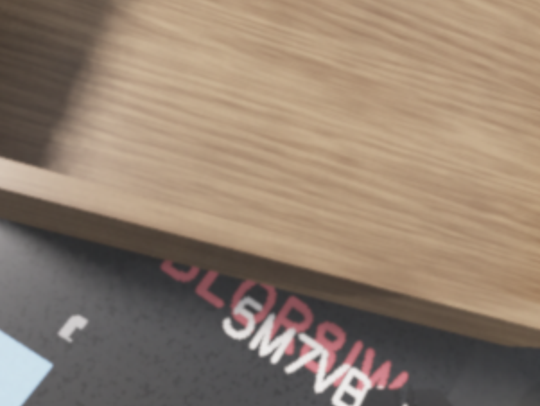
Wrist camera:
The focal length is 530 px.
What's the distance from my viewpoint to the bin near (304, 79), in centimetres? Looking through the camera, the bin near (304, 79) is about 22.4 cm away.
The spot at (487, 209) and the spot at (383, 272): which of them is farther from the lens? From the camera's viewpoint, the farther of the spot at (487, 209) and the spot at (383, 272) is the spot at (487, 209).
camera to the spot at (374, 69) distance pls
(Unit: centimetres) The photo places the spot at (374, 69) at a depth of 22.9 cm.
camera to the spot at (357, 123) distance pls
(Unit: centimetres) The photo places the spot at (357, 123) at a depth of 22.2 cm.
the spot at (526, 320) vs the spot at (205, 162), which is further away Comparing how far the spot at (526, 320) and the spot at (205, 162) are from the camera, the farther is the spot at (205, 162).
From where this photo was taken, how far away is the spot at (363, 114), in centimetres? The spot at (363, 114) lies at roughly 22.3 cm from the camera.
Please compute the straight-line distance between the spot at (526, 320) and the bin near (304, 79). (Unit: centimetres) The real-world distance between the spot at (526, 320) and the bin near (304, 79) is approximately 13.1 cm.
